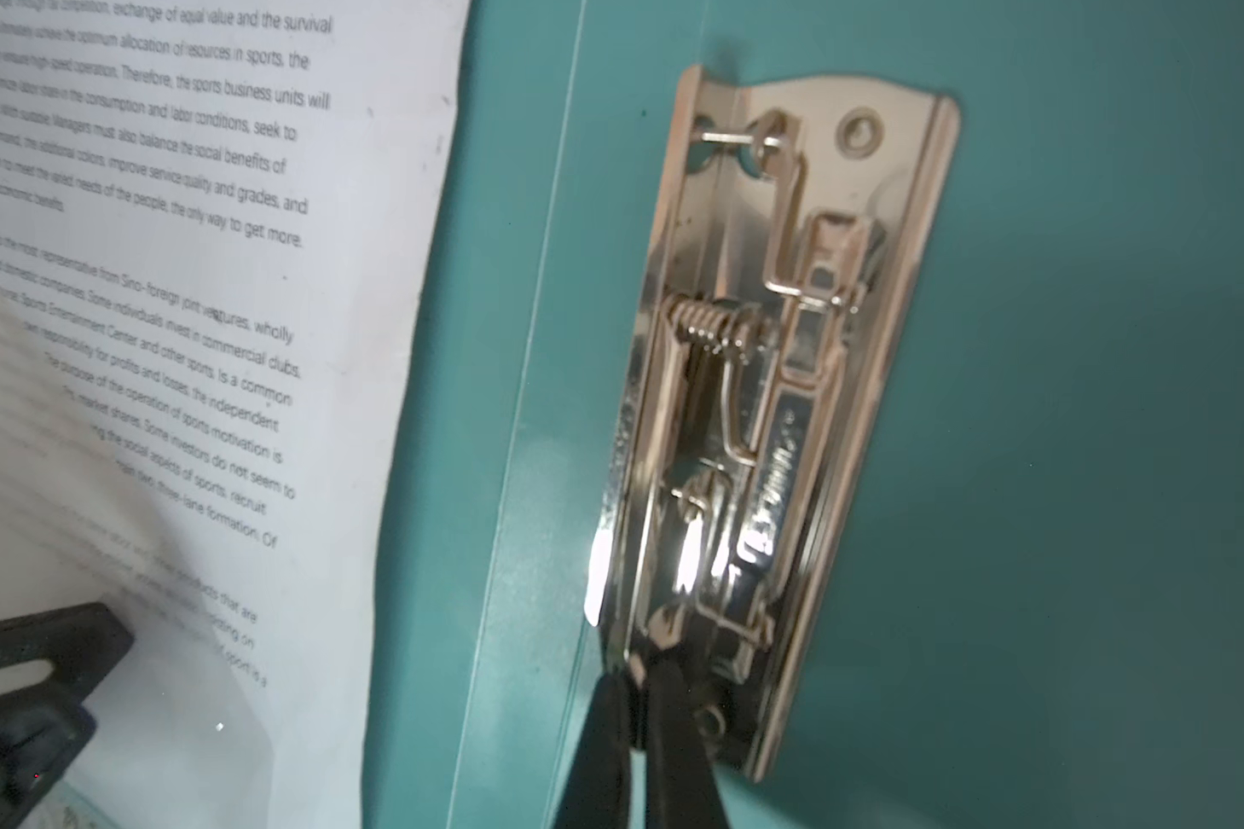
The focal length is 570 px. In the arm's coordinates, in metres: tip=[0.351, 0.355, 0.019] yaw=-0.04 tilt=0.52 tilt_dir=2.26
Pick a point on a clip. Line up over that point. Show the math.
Clip: pixel (774, 406)
Going straight down, the gripper lands at: (628, 681)
Offset right in the image: about 0.024 m
Offset up in the image: about 0.048 m
Image right, in the arm's axes = (cos(yaw), sin(yaw)) = (cos(-0.04), sin(-0.04)) = (0.999, -0.040)
Image up, in the arm's axes = (-sin(yaw), cos(yaw)) = (0.040, 0.999)
Move = offset right * image right + offset up * image up = 0.024 * (0.999, -0.040) + 0.048 * (0.040, 0.999) = (0.026, 0.047) m
New position = tip + move = (0.351, 0.355) + (0.026, 0.047) = (0.377, 0.402) m
Distance to move = sqrt(0.026^2 + 0.047^2) = 0.054 m
Already lined up (within 0.02 m)? 0.054 >= 0.02, so no
